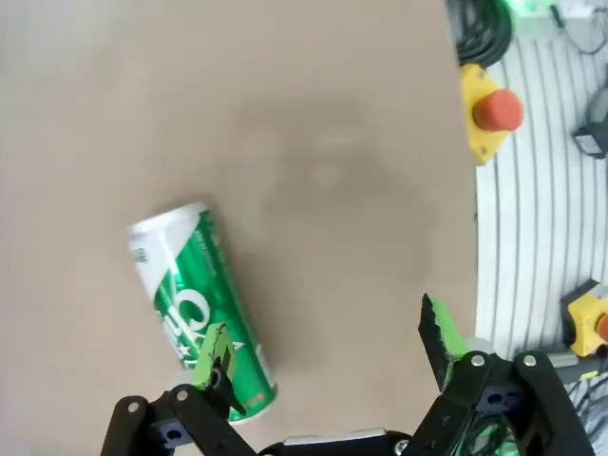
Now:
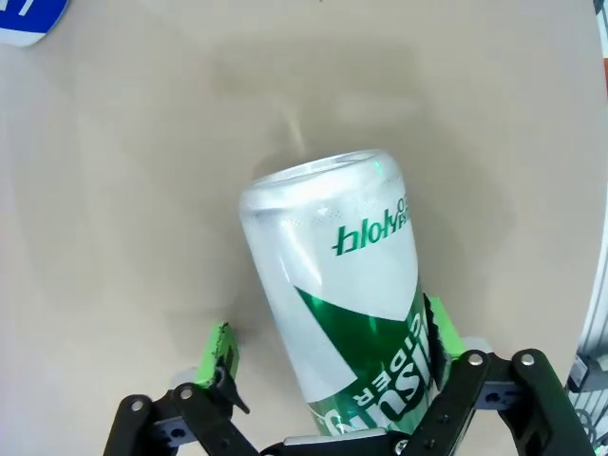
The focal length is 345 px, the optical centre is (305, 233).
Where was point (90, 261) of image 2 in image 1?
[104, 254]
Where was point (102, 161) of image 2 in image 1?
[116, 188]
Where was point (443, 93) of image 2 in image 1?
[327, 144]
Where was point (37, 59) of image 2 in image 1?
[70, 115]
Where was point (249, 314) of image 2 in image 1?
hidden
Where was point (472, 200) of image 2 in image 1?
[350, 212]
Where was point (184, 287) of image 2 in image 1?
hidden
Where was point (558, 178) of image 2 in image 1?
[420, 193]
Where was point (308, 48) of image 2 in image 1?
[242, 121]
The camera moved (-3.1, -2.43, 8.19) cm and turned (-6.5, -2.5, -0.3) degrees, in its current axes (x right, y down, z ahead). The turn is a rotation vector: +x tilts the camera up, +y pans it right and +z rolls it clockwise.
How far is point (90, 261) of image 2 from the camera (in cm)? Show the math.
Same point in image 1: (104, 254)
Lens distortion: too large to triangulate
Depth ~ 14.5 cm
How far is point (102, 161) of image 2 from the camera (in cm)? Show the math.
Same point in image 1: (116, 188)
Lens distortion: too large to triangulate
Depth ~ 13.2 cm
